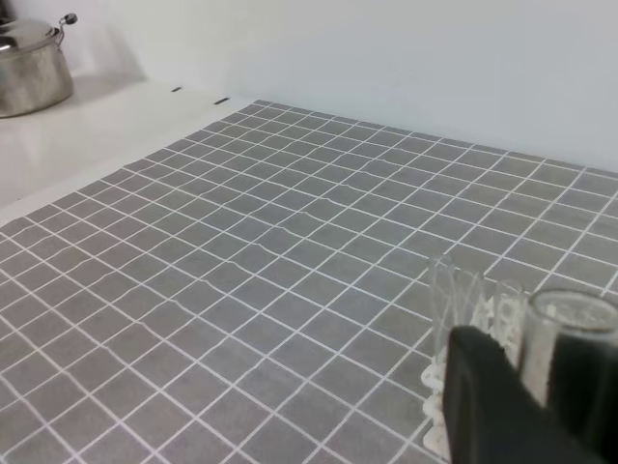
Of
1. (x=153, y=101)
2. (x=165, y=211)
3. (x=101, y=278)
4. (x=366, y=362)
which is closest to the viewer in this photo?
(x=366, y=362)

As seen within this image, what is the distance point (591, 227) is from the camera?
596 millimetres

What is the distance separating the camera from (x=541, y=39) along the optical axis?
0.66m

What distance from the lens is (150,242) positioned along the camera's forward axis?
672 mm

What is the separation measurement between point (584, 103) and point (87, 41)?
42.61 inches

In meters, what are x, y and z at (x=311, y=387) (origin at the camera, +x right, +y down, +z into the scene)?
(0.010, 0.108, 0.460)

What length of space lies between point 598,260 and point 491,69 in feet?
0.94

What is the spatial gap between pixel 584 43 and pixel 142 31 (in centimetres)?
84.4

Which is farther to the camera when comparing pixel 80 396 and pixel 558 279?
pixel 558 279

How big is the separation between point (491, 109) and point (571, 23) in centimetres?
14.1

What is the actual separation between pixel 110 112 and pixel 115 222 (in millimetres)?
431

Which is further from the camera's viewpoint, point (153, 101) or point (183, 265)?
point (153, 101)

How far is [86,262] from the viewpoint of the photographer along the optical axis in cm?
64.9

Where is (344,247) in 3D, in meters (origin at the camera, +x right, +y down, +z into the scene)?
(0.048, -0.001, 0.619)

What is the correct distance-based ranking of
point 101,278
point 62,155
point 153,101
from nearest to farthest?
point 101,278, point 62,155, point 153,101

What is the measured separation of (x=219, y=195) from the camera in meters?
0.75

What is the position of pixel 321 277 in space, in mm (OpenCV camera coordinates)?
(22, 29, 580)

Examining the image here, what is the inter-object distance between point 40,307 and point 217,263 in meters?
0.18

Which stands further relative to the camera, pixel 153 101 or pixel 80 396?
pixel 153 101

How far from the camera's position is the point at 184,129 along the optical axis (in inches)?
37.89

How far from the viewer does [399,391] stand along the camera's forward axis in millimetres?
446

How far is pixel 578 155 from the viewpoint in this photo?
27.56 inches

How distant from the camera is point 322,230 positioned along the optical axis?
25.77 inches
